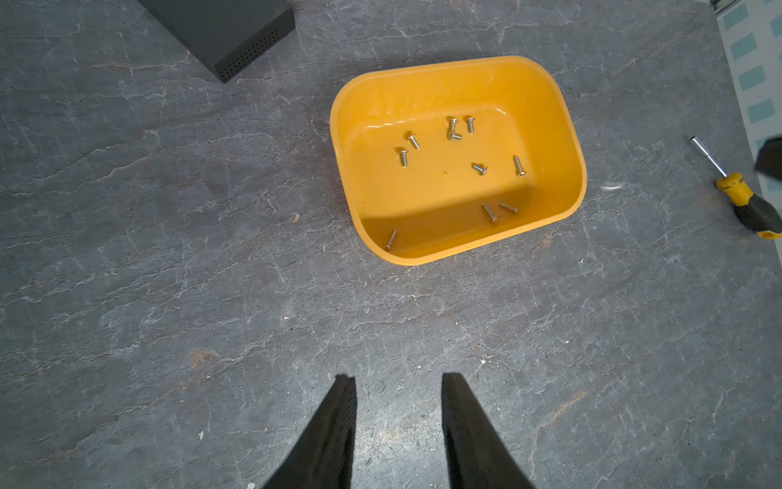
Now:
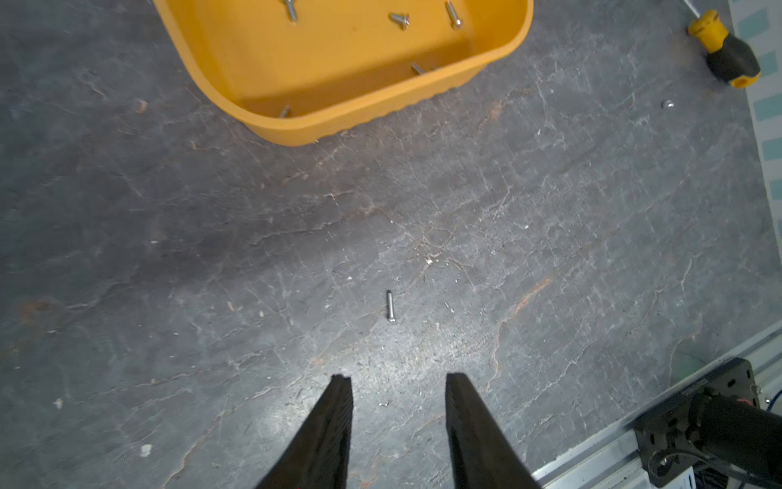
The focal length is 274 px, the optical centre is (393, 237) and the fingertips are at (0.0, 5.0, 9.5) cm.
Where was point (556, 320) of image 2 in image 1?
[589, 433]
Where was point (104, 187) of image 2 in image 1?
[262, 273]
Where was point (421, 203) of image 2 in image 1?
[481, 311]
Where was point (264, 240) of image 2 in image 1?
[360, 326]
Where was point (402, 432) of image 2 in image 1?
out of view
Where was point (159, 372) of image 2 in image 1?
[271, 422]
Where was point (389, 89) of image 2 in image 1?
[473, 243]
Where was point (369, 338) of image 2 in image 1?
[428, 421]
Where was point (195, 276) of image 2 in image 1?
[309, 348]
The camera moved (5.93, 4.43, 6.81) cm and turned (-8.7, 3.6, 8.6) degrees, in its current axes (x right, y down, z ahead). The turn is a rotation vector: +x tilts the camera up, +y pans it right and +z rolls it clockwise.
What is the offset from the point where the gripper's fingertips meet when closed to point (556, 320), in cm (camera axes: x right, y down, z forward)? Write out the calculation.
Same point in image 1: (589, 433)
Lens distortion: small, but non-square pixels can throw off triangulation
Estimated depth: about 28.1 cm
Right of the camera: about 16.8 cm
Down from the camera: about 7.9 cm
From the fingertips = (right, down, depth) - fingertips = (16.8, 7.9, 28.1) - (0.0, 5.0, 9.5) = (16.8, 2.9, 18.6) cm
Between the fingers? no
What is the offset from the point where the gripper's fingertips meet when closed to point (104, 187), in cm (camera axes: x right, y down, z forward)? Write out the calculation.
Same point in image 1: (262, 273)
Lens distortion: small
Corrected for the turn = (262, 273) rotated by (8.7, -3.6, -8.6) degrees = (246, 253)
Parallax in x = 246 - 104 = 142 px
Pixels from centre = 246 - 393 = -147 px
Depth = (focal length * move right - pixels from centre * move ahead) / parallax = (274 * 5.93 - (-147) * 6.81) / 142 = (1624.82 - (-1001.07)) / 142 = 2625.89 / 142 = 18.5 cm
Right of the camera: about -19.7 cm
Down from the camera: about -3.2 cm
From the fingertips = (right, down, depth) - fingertips = (-19.7, -3.2, 18.5) - (0.0, 5.0, 9.5) = (-19.7, -8.2, 9.0) cm
Between the fingers? no
